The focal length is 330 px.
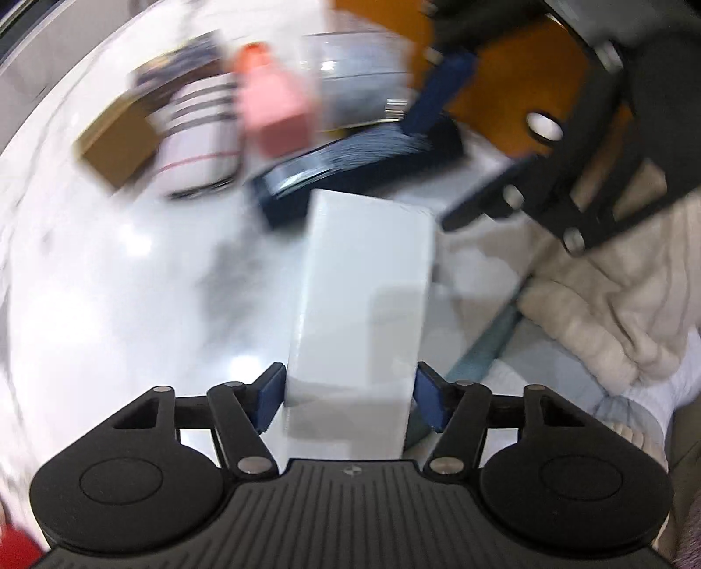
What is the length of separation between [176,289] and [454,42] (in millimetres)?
203

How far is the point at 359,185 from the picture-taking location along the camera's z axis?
17.8cm

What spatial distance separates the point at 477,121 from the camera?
0.20m

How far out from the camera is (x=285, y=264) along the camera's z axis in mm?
189

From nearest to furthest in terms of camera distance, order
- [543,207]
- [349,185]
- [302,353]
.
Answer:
1. [543,207]
2. [302,353]
3. [349,185]

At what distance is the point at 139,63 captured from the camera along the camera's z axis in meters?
0.23

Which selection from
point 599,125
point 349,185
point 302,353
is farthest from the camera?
point 349,185

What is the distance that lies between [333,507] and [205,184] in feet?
0.62

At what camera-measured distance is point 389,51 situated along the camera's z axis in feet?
0.48

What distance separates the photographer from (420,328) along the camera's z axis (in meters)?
0.14

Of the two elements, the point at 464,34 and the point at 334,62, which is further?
the point at 334,62

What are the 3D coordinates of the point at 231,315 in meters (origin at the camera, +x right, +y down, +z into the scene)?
(-0.071, 0.014, 0.183)

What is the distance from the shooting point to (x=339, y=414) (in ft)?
0.40

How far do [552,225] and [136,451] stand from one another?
138 mm

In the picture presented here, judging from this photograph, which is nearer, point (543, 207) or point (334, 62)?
point (543, 207)

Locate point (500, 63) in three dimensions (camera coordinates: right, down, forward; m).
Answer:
(0.087, -0.134, 0.143)

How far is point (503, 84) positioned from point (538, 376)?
0.18m

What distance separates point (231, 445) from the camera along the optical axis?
0.07 metres

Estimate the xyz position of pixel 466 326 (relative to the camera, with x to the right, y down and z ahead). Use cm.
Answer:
(6.7, 2.0, 18.2)

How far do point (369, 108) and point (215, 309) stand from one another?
14.7 cm

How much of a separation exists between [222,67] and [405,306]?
24.1 centimetres

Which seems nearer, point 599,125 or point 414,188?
point 599,125

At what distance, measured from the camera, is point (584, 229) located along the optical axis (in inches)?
3.29
